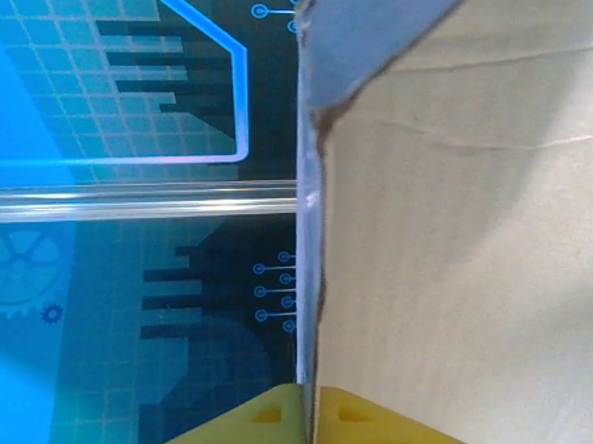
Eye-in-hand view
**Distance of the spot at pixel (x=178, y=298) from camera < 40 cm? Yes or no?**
no

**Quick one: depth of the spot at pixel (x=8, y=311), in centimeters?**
72.9 cm from the camera.

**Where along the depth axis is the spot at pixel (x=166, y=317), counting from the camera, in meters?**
Somewhere near 0.739 m.

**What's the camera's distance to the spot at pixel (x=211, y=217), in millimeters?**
Roughly 820 mm.

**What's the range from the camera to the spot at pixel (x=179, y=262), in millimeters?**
About 781 mm from the camera.

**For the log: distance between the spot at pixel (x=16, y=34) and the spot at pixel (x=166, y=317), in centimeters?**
Just about 40.1 cm.

